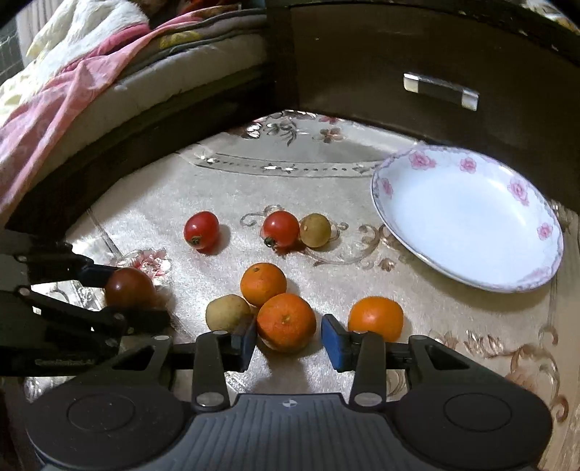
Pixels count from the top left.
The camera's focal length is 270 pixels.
The range from the camera to point (248, 190) is 10.6 inches.
Between point (392, 259) and point (367, 340), the one that comes first in depth is point (367, 340).
The distance between the lens and point (217, 286) is 7.7 inches.
In camera coordinates, point (320, 218) has a depth of 7.9 inches.
Point (156, 178) appears at a camera distance of 11.6 inches.
The straight-line distance between point (217, 286) and point (315, 223) is 3.4 inches.
The camera is separated from point (315, 223) by 7.8 inches.
The distance separating point (320, 218) and point (367, 340) is roughly 5.0 inches.
